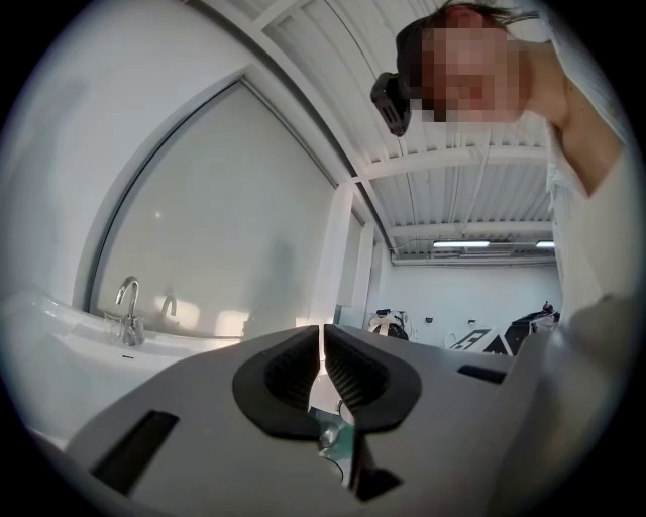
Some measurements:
How far does the camera sit from the spot at pixel (418,308)? Answer in a sentence. -> I'd estimate 3.09 m.
Give the pixel coordinates of a pale glossy panel. If it isn't there, say "none". -> (222,231)
Seen from the camera, which is farther off, the spot at pixel (361,324) or the spot at pixel (291,265)? Answer in a sentence. -> The spot at pixel (361,324) sits farther back.
